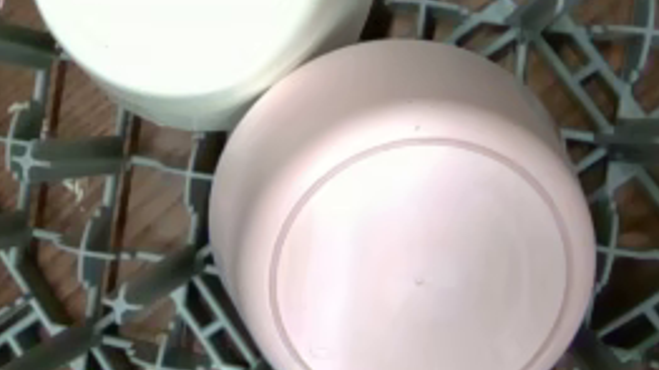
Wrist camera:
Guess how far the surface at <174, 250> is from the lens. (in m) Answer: 0.320 m or so.
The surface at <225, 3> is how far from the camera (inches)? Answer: The camera is 9.2 in from the surface at <225, 3>.
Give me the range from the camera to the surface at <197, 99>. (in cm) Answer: 24.5 cm.
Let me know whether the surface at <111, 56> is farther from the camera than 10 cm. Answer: yes
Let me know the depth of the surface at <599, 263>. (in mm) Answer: 312 mm.
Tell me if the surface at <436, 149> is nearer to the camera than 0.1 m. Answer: no
